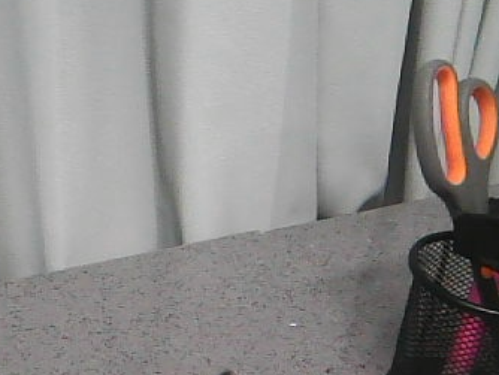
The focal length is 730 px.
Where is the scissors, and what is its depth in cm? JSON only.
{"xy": [459, 183], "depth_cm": 37.8}
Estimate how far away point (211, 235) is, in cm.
60.7
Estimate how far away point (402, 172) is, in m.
0.706
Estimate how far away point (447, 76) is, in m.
0.375
